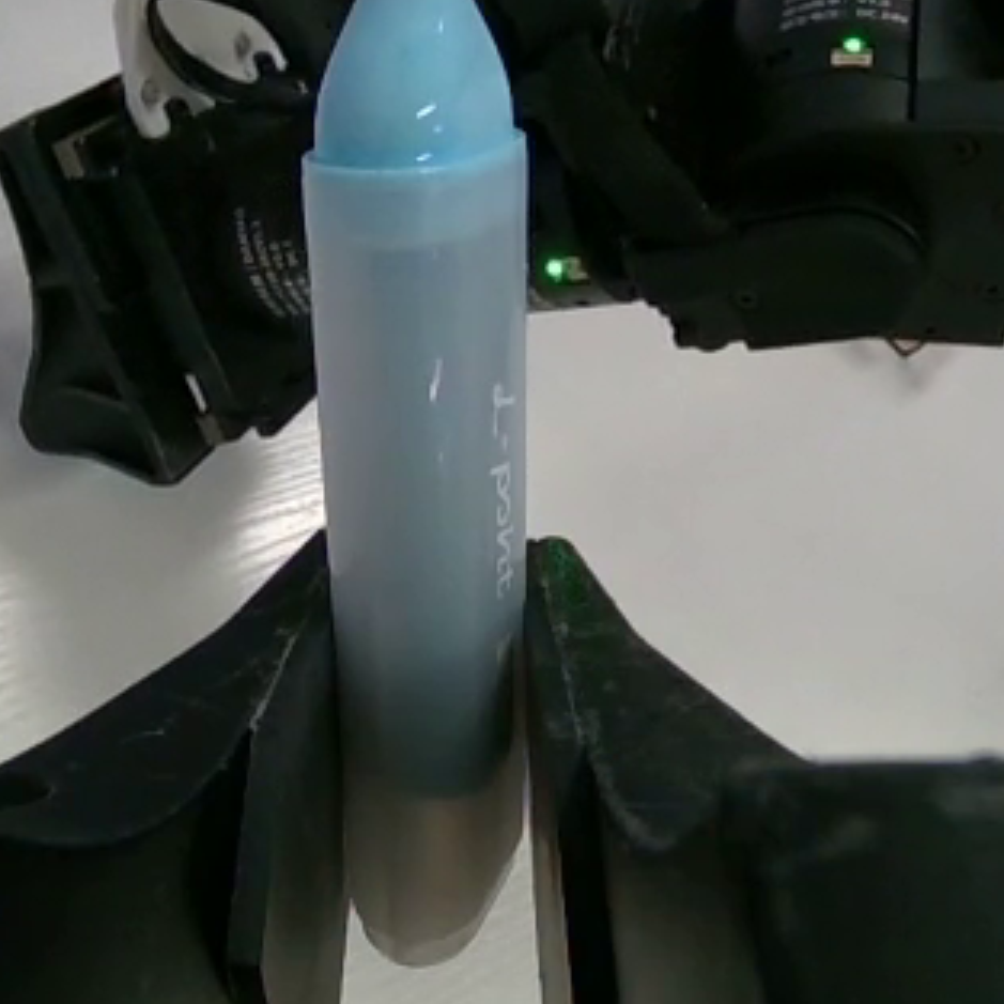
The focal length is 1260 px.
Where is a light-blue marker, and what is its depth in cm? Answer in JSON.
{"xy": [415, 168], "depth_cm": 9.1}
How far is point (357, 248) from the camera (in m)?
0.095
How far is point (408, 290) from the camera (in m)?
0.096
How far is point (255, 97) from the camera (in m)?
0.309
